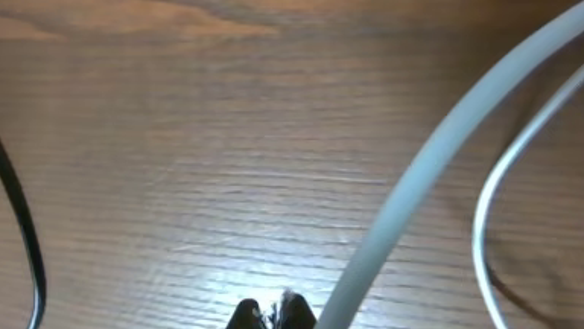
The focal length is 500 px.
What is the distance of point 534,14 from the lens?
0.180 meters

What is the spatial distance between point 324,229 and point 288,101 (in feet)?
0.176

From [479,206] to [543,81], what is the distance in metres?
0.050

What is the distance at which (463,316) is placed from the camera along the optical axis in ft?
0.628

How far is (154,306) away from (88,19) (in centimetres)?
13.3

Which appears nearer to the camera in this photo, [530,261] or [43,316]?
[530,261]

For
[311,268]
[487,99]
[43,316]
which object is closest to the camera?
[487,99]

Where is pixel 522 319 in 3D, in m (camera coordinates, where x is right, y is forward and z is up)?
(0.085, 0.187, -0.057)

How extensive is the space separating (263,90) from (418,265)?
0.092m

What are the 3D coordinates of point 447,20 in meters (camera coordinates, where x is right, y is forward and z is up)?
(0.057, 0.186, 0.053)

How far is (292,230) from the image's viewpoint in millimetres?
203

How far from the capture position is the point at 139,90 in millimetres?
214

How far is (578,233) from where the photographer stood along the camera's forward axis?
0.181 metres

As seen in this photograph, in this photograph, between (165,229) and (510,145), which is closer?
(510,145)

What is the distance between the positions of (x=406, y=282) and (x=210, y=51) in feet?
0.402

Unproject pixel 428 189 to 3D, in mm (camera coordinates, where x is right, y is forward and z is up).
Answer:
(51, 190, -10)

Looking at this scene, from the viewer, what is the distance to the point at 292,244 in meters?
0.204

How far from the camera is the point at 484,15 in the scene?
183 mm

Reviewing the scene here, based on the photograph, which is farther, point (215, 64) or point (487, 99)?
point (215, 64)

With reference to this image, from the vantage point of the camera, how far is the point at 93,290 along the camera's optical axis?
8.89 inches

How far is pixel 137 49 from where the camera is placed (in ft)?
0.698

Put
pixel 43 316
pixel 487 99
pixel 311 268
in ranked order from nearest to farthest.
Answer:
pixel 487 99 → pixel 311 268 → pixel 43 316

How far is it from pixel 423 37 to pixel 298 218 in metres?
0.085
